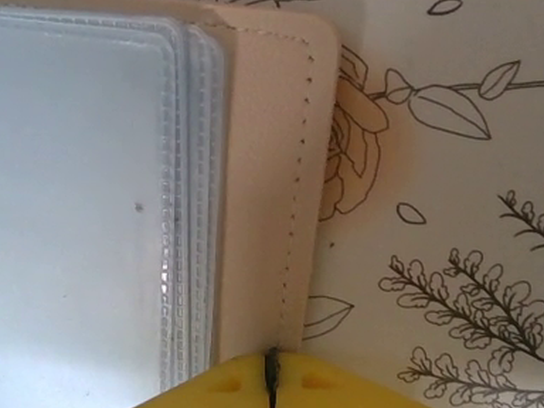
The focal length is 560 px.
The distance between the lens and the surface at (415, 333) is 9.0 cm.
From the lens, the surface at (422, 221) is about 8.3 cm away.
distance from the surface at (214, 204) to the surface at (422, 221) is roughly 3.2 cm
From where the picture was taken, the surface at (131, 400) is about 10.4 cm away.
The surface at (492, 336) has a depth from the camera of 8.7 cm.
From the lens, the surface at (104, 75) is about 8.3 cm away.
